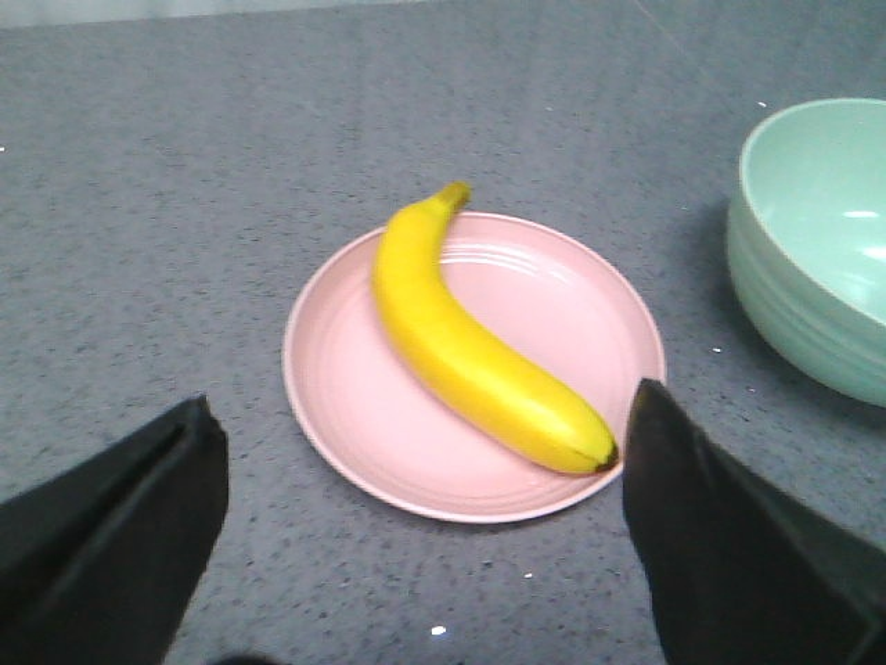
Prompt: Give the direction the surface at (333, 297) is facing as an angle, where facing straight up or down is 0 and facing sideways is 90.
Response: Approximately 47 degrees.

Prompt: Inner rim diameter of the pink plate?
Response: Approximately 18.9 cm.

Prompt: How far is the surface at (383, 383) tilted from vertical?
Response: Approximately 88 degrees.

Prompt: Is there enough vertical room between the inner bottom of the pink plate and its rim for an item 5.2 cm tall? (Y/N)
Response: N.

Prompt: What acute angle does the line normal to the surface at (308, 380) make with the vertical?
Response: Approximately 45 degrees.

